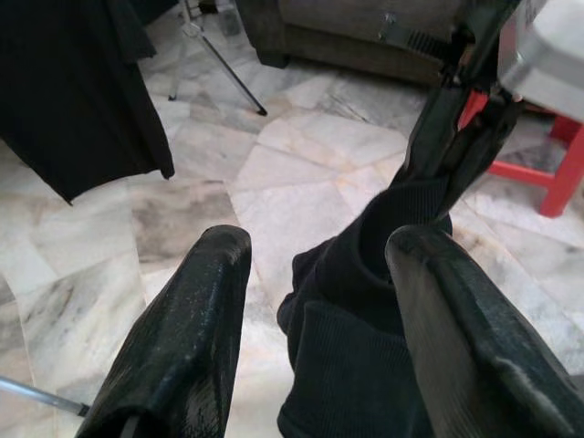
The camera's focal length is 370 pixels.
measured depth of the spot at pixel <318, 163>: 1207 mm.
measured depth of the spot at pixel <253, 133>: 1292 mm.
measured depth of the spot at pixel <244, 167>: 1196 mm.
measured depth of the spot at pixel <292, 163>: 1207 mm.
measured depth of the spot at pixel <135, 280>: 971 mm.
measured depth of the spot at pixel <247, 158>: 1221 mm.
